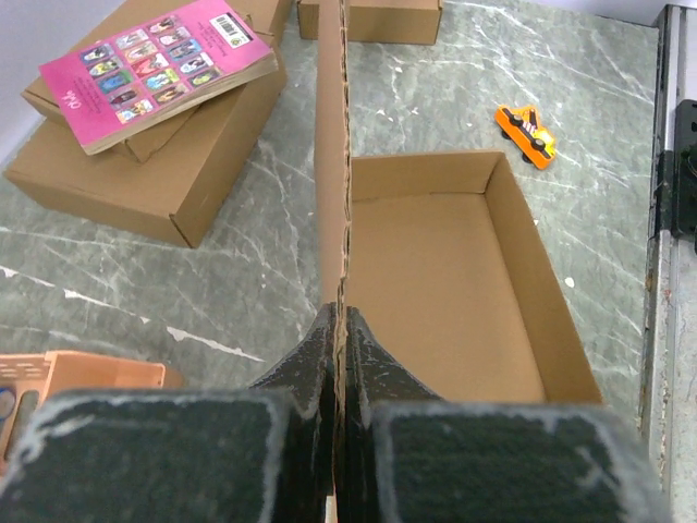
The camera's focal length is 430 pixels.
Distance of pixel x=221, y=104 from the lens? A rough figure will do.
about 440 millimeters

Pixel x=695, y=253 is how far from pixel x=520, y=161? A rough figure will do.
about 201 millimeters

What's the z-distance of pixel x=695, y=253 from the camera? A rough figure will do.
about 437 millimeters

